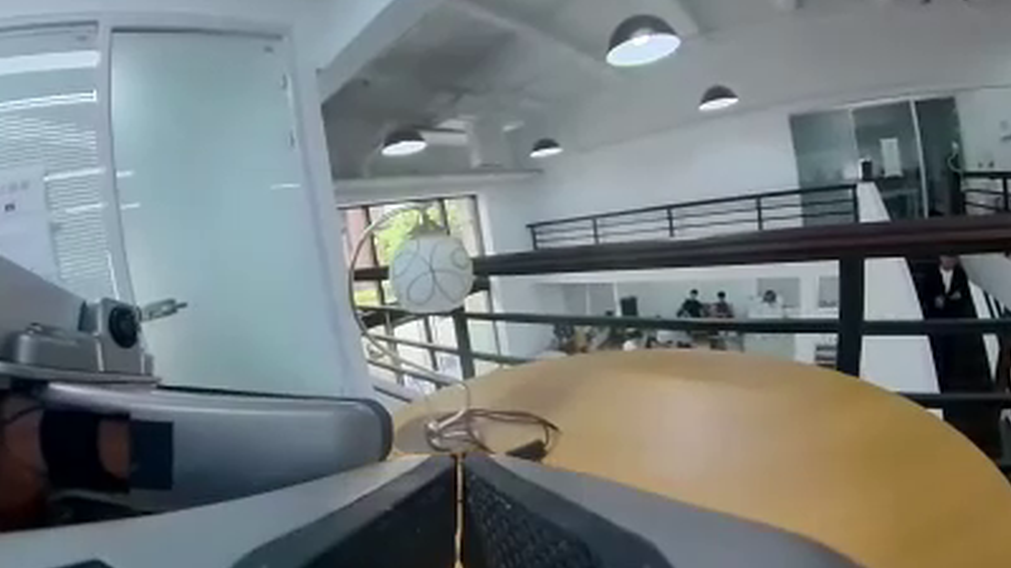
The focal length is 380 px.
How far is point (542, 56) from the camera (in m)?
4.409
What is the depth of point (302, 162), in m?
1.873
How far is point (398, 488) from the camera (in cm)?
8.4
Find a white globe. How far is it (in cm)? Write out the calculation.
Location: (430, 273)
Opposite edges: (432, 225), (432, 314)
Size in the image = 314 - 225 = 89 px
Physical size ~ 13.1 cm
Distance from the camera = focal length * physical size / size in the image = 380 * 13.1 / 89 = 55.9 cm
